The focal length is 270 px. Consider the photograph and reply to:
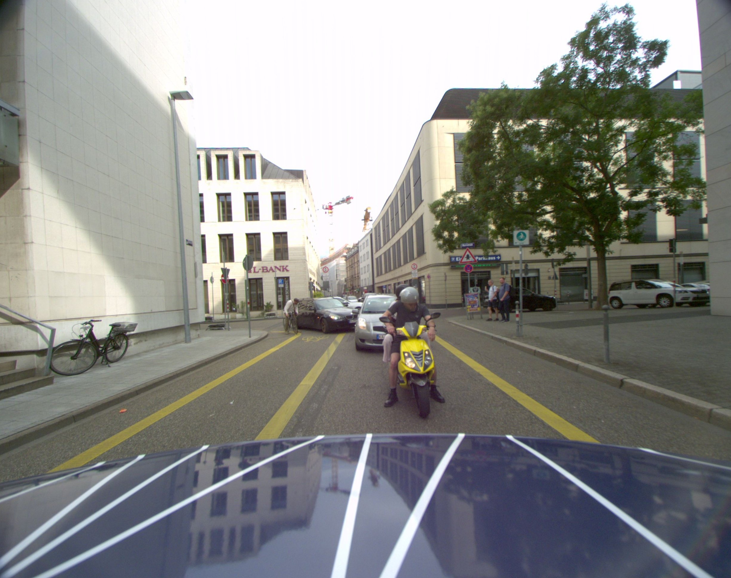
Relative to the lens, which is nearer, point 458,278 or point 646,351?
point 646,351

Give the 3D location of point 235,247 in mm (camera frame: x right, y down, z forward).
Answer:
(-11567, -3702, 24689)

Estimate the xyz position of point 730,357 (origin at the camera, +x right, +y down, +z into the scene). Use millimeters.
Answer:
(6769, 1260, 4902)

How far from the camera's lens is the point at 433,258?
26153mm

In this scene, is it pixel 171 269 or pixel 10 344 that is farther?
pixel 171 269

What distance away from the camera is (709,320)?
846 cm

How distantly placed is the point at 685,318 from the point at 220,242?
29.3 metres

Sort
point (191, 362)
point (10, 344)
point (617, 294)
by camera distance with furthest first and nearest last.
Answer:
point (617, 294) → point (191, 362) → point (10, 344)

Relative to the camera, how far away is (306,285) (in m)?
25.0

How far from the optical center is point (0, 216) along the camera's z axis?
205 inches

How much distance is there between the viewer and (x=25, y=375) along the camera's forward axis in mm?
5227

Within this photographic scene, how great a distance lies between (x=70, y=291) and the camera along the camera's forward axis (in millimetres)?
5945

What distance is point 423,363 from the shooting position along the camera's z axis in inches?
134

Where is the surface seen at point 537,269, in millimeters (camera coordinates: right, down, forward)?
(16736, -1881, 26299)

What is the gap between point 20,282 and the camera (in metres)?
5.21

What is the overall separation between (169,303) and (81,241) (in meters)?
3.23

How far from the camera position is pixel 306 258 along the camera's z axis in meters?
25.4

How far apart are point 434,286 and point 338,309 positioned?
53.2 feet

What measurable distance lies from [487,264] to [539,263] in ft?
17.6

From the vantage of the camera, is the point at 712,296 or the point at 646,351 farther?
the point at 712,296

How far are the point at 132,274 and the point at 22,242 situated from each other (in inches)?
98.8

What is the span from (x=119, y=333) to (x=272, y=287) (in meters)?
18.0

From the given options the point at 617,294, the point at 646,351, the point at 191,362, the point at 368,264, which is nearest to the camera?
the point at 646,351
